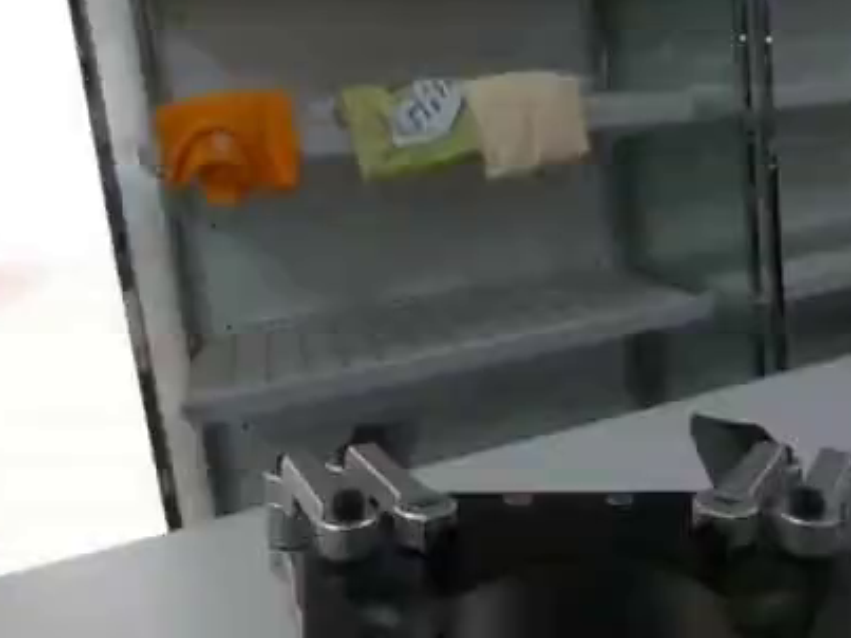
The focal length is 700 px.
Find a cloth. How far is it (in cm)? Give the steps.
Position in the image: (227, 132)
Edges: (162, 156), (296, 138)
Size in the image = sqrt((296 - 162)^2 + (156 - 138)^2) = 135 px
Real size: about 17.8 cm
Depth = focal length * real size / size in the image = 700 * 17.8 / 135 = 92.3 cm
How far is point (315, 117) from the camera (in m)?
1.050
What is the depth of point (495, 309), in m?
1.302
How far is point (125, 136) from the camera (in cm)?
101.1
